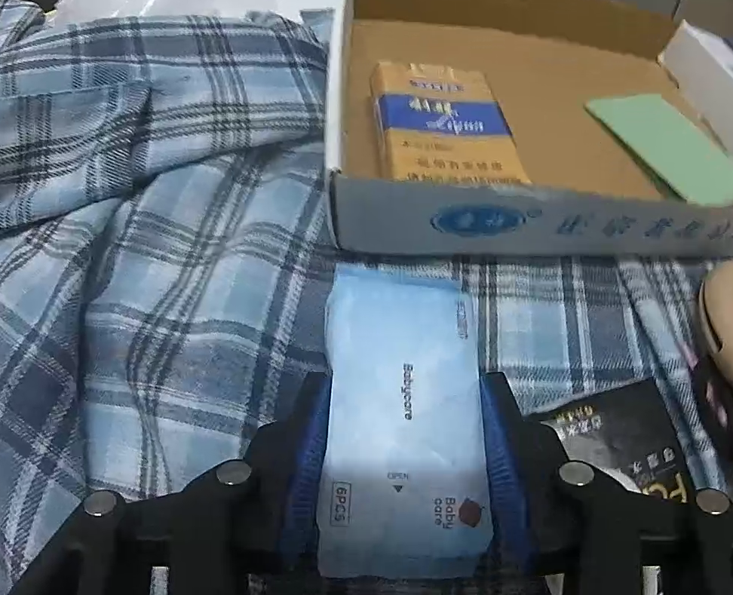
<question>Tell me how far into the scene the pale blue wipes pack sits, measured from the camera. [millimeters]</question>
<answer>104 mm</answer>
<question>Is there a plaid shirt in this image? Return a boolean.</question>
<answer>true</answer>
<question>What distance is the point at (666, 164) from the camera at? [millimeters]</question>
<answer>190 mm</answer>
